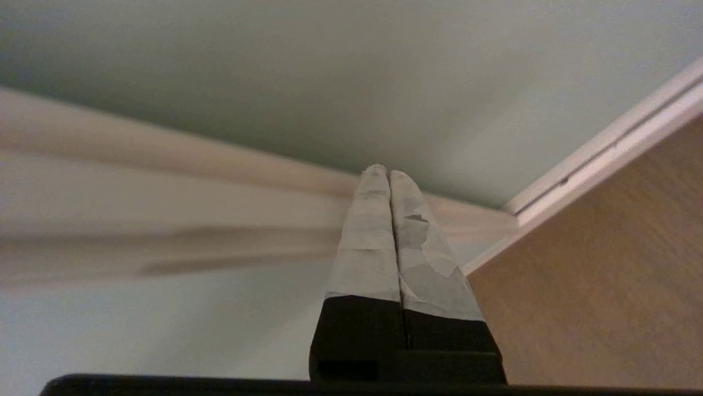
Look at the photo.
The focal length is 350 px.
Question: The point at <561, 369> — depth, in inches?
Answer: Roughly 24.2 inches

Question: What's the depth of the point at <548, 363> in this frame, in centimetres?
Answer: Roughly 62.4 centimetres

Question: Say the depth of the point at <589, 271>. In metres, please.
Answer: Roughly 0.614 metres

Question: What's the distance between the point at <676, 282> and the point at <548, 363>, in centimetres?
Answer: Roughly 24.1 centimetres

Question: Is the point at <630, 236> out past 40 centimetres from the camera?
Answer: Yes

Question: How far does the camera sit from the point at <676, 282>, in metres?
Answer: Roughly 0.562 metres

